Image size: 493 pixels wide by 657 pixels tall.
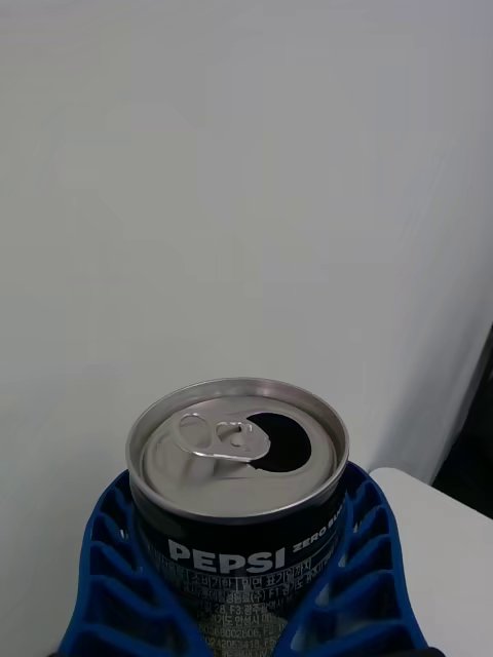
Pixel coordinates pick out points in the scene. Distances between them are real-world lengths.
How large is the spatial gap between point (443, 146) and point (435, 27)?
0.11 m

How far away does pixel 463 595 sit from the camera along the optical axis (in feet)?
1.54

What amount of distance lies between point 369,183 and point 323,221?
0.07 meters

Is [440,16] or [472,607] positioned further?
[472,607]

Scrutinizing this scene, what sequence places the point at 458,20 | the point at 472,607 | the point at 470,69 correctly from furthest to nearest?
the point at 472,607 → the point at 470,69 → the point at 458,20

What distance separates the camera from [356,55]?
0.26 metres

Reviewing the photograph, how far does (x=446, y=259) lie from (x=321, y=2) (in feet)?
1.28

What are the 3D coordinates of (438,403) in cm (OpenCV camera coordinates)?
(38.3, 14.6, 79.7)

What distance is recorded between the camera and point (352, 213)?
31.5cm

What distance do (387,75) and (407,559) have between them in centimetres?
53.5

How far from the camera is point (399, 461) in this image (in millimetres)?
709

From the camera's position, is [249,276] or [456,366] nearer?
[249,276]

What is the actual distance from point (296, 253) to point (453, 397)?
2.583ft

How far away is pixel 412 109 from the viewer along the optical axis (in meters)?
0.34

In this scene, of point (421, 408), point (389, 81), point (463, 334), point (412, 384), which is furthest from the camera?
point (463, 334)

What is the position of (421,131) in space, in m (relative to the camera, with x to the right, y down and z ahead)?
(0.159, -0.180, 0.361)

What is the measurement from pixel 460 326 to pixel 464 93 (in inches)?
17.34

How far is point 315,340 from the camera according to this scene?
33.0 centimetres

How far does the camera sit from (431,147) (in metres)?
0.39

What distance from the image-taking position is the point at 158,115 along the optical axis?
183 millimetres

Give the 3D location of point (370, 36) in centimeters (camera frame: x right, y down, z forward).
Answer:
(8.4, -19.8, 26.8)

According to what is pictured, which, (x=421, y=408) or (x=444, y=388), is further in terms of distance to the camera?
(x=444, y=388)

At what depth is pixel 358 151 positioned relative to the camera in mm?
297
